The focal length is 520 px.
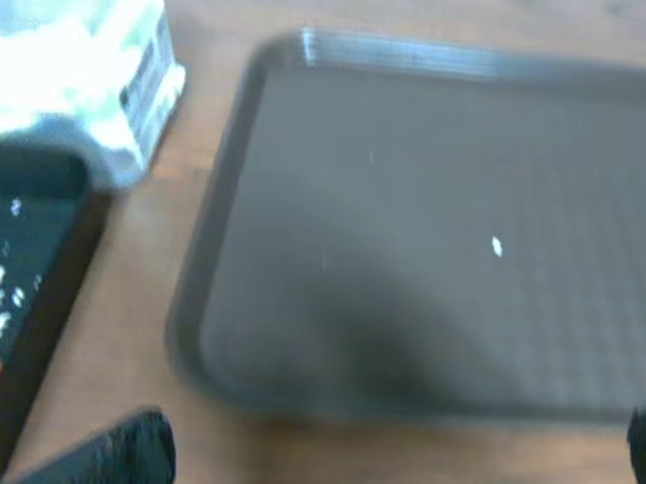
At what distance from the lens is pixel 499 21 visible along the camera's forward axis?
1.494 ft

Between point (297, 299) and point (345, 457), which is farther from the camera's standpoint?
point (297, 299)

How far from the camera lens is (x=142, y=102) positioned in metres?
0.326

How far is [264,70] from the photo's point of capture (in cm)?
40.8

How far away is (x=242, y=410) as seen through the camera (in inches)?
10.16

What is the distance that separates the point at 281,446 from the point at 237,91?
0.839ft

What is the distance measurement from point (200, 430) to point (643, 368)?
0.235 m

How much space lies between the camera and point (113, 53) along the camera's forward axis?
282 mm

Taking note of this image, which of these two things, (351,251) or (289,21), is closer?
(351,251)

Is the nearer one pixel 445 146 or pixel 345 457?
pixel 345 457

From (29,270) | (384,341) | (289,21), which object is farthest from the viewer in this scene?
(289,21)

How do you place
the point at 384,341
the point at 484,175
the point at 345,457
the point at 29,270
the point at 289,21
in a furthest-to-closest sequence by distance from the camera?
the point at 289,21 > the point at 484,175 > the point at 29,270 > the point at 384,341 > the point at 345,457

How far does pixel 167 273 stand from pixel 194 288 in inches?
0.81

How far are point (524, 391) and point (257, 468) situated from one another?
13.8 centimetres

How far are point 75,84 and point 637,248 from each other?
334 mm

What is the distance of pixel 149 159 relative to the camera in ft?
1.141

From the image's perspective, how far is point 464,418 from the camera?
248 millimetres

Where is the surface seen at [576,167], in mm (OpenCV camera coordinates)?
(181, -54, 346)

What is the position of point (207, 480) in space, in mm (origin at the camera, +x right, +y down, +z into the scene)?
(-52, 109, 242)

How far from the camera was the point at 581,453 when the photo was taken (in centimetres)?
23.9

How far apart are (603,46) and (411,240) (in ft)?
0.959

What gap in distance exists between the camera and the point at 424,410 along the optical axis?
0.829 ft

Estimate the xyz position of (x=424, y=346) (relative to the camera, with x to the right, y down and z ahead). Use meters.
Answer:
(0.055, 0.056, 0.272)
